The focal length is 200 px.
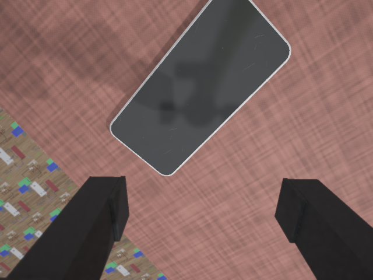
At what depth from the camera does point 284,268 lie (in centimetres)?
23.9

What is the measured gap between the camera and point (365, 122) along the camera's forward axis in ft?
0.596

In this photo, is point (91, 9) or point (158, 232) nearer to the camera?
point (91, 9)

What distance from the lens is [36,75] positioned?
0.592 feet

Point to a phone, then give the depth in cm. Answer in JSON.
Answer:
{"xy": [200, 83], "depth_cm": 16.9}

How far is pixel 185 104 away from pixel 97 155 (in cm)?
10.4

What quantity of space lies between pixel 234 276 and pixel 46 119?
27.2cm

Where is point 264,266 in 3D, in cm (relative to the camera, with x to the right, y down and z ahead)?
(9.3, 15.0, 23.9)

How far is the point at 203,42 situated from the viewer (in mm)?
159

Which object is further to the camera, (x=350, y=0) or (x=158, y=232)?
(x=158, y=232)

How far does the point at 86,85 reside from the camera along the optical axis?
0.595 feet

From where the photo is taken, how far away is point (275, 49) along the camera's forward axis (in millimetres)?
159

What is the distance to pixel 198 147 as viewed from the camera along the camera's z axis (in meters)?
0.187

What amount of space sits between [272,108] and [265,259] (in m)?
0.177

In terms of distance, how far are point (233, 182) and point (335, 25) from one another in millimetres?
158

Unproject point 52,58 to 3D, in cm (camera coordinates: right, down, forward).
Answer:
(-11.6, -7.1, 17.5)

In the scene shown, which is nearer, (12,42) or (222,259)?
(12,42)

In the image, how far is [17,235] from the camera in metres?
1.247
